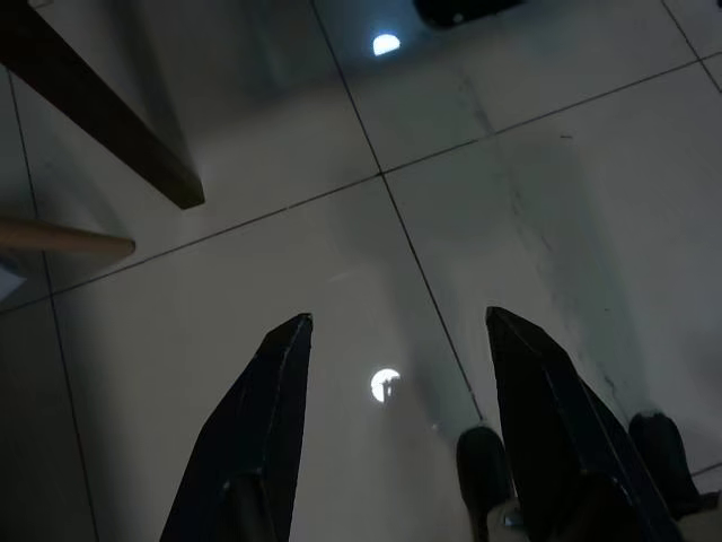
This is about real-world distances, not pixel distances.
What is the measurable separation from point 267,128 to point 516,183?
0.432 metres

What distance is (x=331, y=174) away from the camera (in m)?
0.762

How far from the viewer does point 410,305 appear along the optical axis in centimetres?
68.4

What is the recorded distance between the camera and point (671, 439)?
60.5 centimetres

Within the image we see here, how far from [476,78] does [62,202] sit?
0.752 m

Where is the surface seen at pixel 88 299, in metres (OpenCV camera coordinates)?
(-0.447, 0.052, 0.746)

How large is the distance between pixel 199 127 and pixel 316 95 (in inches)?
8.48

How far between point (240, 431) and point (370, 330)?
61.0 cm

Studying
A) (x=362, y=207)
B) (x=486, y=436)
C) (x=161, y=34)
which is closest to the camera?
(x=486, y=436)

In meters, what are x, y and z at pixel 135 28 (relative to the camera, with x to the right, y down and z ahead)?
(-0.428, -0.452, 0.865)

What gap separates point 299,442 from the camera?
90mm

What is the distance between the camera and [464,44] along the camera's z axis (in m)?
0.824

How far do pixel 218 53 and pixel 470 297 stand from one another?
0.636 m

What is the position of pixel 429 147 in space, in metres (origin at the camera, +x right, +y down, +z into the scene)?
(0.111, -0.200, 0.761)

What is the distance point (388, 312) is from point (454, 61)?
0.470 meters

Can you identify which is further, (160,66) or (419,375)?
(160,66)

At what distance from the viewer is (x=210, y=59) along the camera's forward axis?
0.845m

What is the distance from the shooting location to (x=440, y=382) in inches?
25.62

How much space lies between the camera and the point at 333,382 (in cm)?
66.2

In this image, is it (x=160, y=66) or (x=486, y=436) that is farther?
(x=160, y=66)

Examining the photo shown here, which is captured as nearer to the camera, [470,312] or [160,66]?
[470,312]

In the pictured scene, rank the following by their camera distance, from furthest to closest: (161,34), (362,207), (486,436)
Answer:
(161,34) → (362,207) → (486,436)

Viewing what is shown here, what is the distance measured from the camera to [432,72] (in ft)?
2.656
